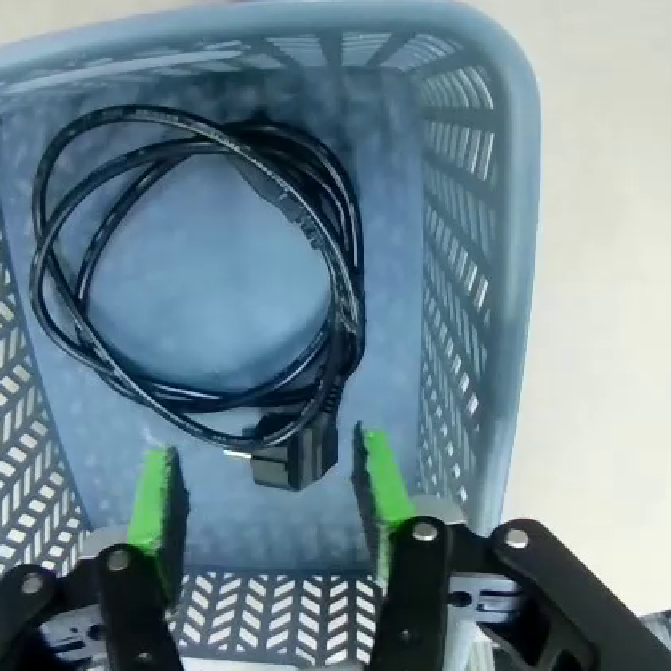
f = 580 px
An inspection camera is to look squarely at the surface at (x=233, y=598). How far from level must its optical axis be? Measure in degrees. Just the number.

3

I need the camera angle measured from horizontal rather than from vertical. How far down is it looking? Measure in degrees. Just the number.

65

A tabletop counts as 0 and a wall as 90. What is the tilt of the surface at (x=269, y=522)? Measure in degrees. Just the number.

0

